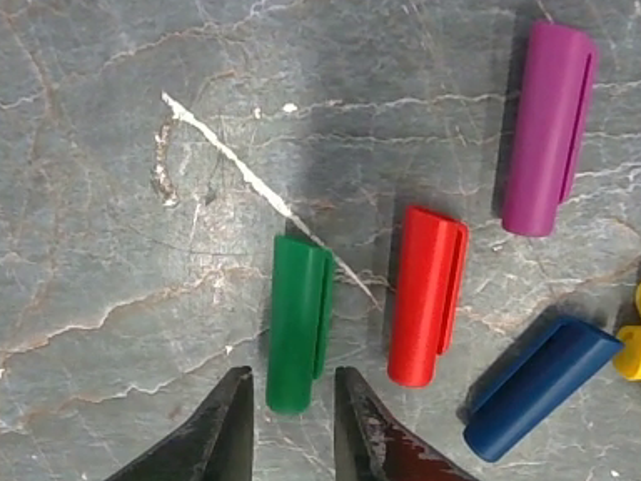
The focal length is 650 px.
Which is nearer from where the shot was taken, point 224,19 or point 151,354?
point 224,19

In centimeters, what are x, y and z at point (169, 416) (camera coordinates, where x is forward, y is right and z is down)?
(16.8, -4.0, 4.7)

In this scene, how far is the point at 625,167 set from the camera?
5.65 inches

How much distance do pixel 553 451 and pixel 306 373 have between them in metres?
0.067

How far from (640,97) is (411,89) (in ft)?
0.155

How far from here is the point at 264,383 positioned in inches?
6.43

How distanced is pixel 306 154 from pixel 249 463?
0.068 metres

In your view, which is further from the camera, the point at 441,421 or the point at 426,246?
the point at 441,421

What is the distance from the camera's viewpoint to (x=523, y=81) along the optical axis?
0.447ft

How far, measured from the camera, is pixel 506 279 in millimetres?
152

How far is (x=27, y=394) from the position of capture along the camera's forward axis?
16.9cm

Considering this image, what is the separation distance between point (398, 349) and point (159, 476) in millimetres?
77

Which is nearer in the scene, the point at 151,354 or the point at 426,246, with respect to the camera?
the point at 426,246

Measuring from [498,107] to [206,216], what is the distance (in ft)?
0.226

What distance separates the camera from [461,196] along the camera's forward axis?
0.147 metres

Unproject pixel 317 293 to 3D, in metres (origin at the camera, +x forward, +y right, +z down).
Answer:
(0.148, -0.001, 0.012)

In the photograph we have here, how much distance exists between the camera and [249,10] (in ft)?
0.460

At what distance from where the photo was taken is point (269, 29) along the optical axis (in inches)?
5.55

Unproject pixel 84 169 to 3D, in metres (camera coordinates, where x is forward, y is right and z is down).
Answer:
(0.152, -0.055, -0.016)

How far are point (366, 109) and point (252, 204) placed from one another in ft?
0.109

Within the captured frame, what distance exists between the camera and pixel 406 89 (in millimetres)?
142
